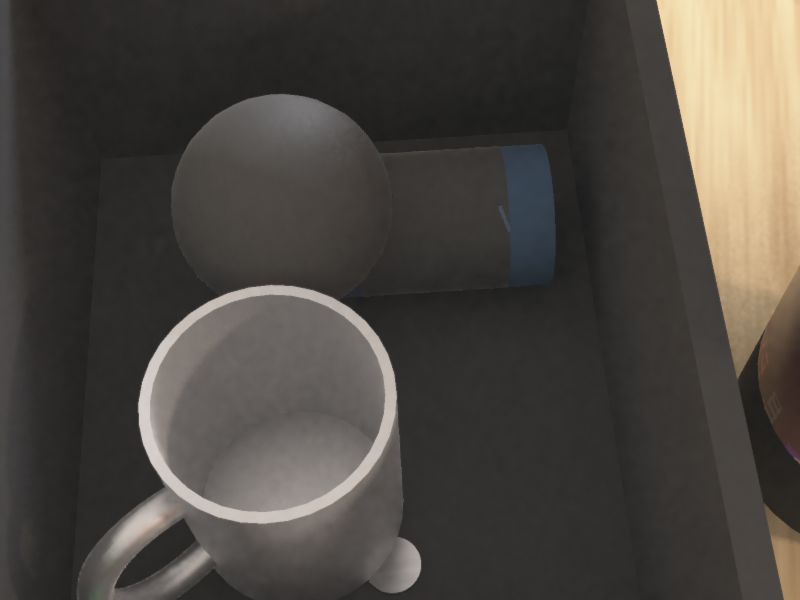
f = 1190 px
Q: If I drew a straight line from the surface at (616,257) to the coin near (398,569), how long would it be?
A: 0.122 m.
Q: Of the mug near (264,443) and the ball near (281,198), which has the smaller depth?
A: The ball.
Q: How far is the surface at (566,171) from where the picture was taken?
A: 0.457 m.
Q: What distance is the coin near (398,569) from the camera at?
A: 0.383 m.
